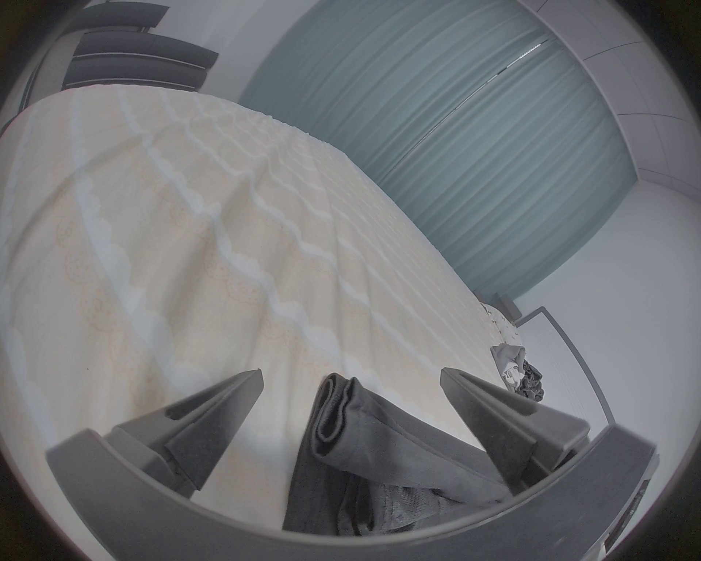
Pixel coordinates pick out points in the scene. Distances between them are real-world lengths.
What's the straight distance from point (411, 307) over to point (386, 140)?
About 1497 mm.
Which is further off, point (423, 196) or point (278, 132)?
Point (423, 196).
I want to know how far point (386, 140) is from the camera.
About 1251 mm.
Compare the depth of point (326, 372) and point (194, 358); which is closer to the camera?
Point (194, 358).
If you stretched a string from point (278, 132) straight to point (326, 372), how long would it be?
About 572 mm.
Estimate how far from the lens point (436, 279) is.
About 551 mm.
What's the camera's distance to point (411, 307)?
About 286 mm.
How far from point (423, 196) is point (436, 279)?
About 1125 mm.
